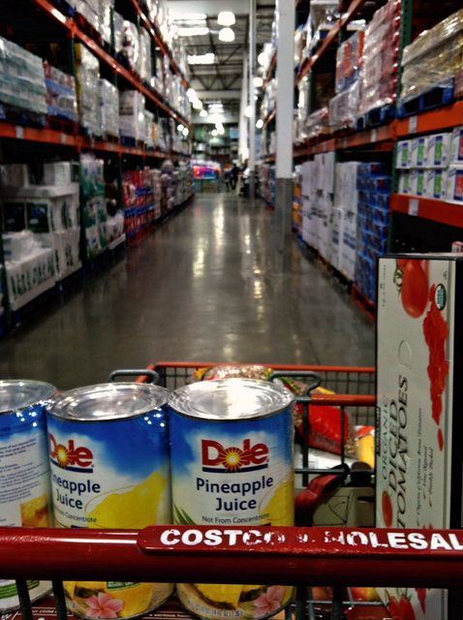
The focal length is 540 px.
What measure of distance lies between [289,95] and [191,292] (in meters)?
3.60

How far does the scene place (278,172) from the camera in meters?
8.06

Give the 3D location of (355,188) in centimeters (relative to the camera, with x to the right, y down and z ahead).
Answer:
(122, -119, 535)

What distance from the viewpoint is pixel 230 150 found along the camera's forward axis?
49469mm

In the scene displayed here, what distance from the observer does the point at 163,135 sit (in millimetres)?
13539

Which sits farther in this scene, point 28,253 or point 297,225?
point 297,225

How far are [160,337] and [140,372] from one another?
2903mm

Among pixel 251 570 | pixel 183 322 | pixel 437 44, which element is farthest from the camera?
pixel 183 322

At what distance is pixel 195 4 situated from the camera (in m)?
18.2

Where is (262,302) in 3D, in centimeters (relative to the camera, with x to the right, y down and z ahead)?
(31, -7, 548)

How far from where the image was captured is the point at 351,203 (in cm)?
558

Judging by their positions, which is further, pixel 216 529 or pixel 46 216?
pixel 46 216

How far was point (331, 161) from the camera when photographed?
6.50 meters

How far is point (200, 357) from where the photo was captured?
3867 millimetres

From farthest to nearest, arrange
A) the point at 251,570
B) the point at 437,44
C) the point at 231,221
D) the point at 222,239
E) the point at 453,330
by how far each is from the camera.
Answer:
1. the point at 231,221
2. the point at 222,239
3. the point at 437,44
4. the point at 453,330
5. the point at 251,570

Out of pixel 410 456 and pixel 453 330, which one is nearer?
pixel 453 330

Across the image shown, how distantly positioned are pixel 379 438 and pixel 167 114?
15.2 meters

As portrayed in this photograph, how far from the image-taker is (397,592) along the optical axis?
1.15 meters

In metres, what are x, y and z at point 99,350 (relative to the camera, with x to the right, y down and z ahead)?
(-0.98, 0.30, 4.05)

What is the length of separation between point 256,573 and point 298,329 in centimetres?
393

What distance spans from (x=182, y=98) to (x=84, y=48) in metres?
12.4

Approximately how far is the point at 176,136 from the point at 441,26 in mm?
14825

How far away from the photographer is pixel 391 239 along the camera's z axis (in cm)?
436
